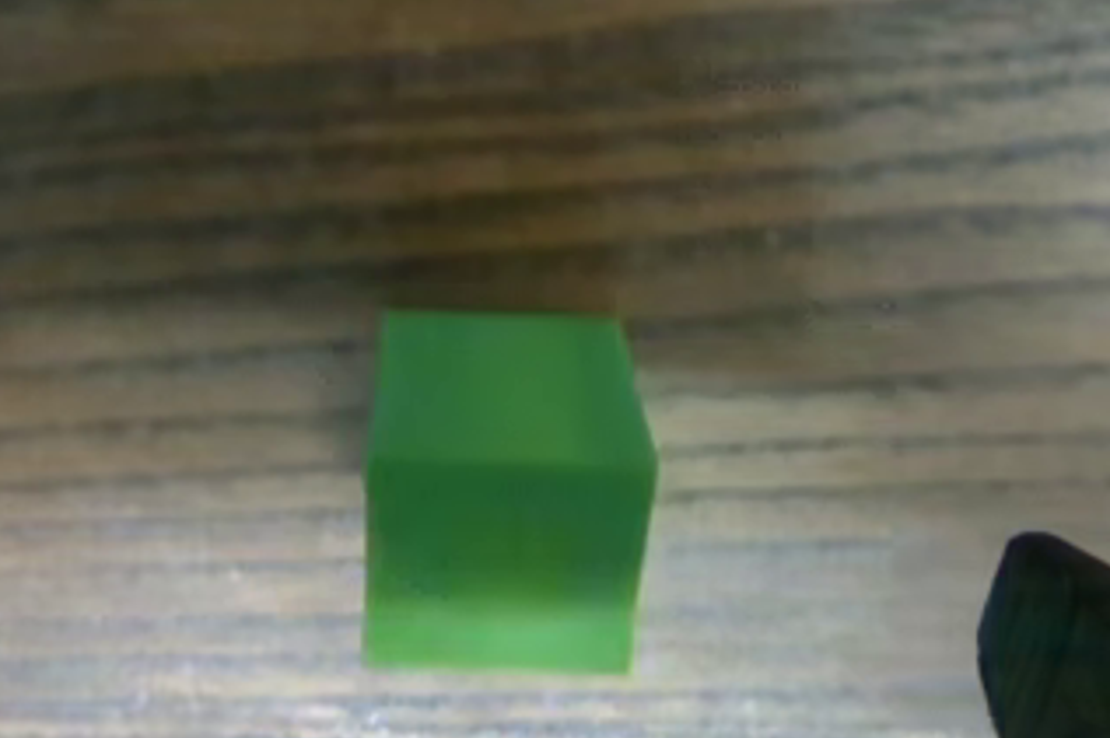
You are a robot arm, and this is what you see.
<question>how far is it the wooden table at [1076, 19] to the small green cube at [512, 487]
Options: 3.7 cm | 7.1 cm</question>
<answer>7.1 cm</answer>
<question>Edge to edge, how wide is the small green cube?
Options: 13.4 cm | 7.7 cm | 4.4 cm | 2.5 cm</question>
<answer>2.5 cm</answer>
